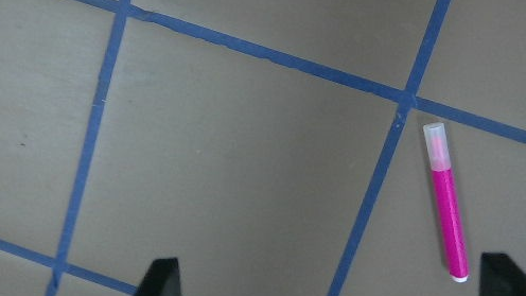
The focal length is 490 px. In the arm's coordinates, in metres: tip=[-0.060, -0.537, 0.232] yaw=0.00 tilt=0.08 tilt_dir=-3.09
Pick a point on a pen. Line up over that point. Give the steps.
Pen: pixel (435, 136)
Going straight down, the gripper lands at: (330, 126)
Gap right in the image ≈ 0.082 m
Gap up in the image ≈ -0.007 m
Image right, in the arm's axes = (cos(yaw), sin(yaw)) = (cos(0.00), sin(0.00)) = (1.000, 0.000)
Image up, in the arm's axes = (-sin(yaw), cos(yaw)) = (0.000, 1.000)
Move = gap right × image right + gap up × image up = 0.082 × (1.000, 0.000) + (-0.007) × (0.000, 1.000) = (0.082, -0.007) m
New position = tip + move = (-0.060, -0.537) + (0.082, -0.007) = (0.022, -0.544) m
Length of the move = √(0.082² + (-0.007)²) = 0.082 m
Lined up before the move (within 0.02 m)? 0.082 ≥ 0.02, so no
